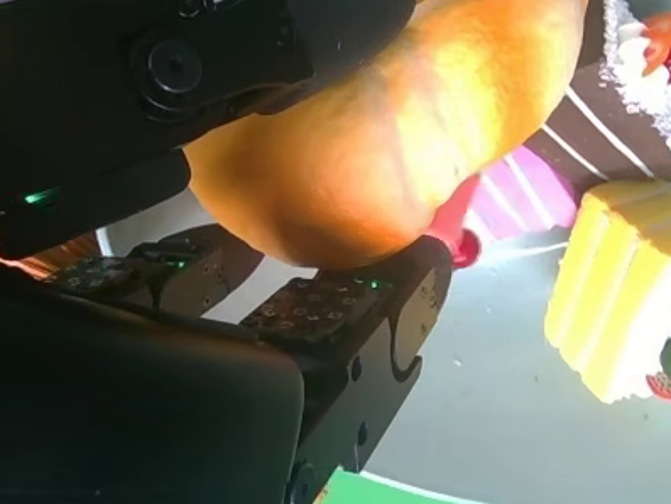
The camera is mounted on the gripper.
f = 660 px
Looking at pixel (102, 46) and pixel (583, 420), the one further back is pixel (583, 420).
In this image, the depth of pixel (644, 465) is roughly 0.22 metres.
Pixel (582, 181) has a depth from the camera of 0.20 metres.
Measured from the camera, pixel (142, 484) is 0.06 metres away.
